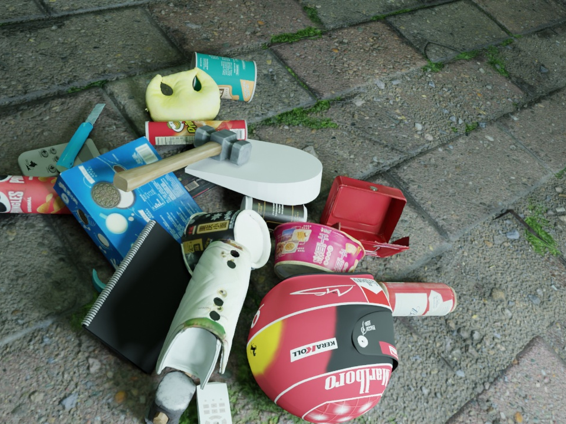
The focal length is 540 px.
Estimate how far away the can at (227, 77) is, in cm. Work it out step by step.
Edges: (191, 67), (256, 77)
True size across the line of sight ≈ 15.9 cm
Size in the image = sqrt((256 - 191)^2 + (77 - 67)^2) = 66 px
Distance = focal length * true size / size in the image = 540 * 15.9 / 66 = 130.1 cm
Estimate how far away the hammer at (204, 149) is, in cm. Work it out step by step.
Edges: (113, 177), (251, 144)
True size across the line of sight ≈ 26.3 cm
Size in the image = sqrt((251 - 113)^2 + (177 - 144)^2) = 142 px
Distance = focal length * true size / size in the image = 540 * 26.3 / 142 = 100.0 cm
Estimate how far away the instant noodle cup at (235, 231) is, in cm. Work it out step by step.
Edges: (180, 244), (271, 244)
True size across the line of sight ≈ 15.9 cm
Size in the image = 271 - 180 = 91 px
Distance = focal length * true size / size in the image = 540 * 15.9 / 91 = 94.4 cm
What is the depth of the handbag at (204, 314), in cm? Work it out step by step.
Edges: (233, 242), (188, 376)
True size across the line of sight ≈ 21.5 cm
Size in the image = sqrt((233 - 188)^2 + (376 - 242)^2) = 141 px
Distance = focal length * true size / size in the image = 540 * 21.5 / 141 = 82.3 cm
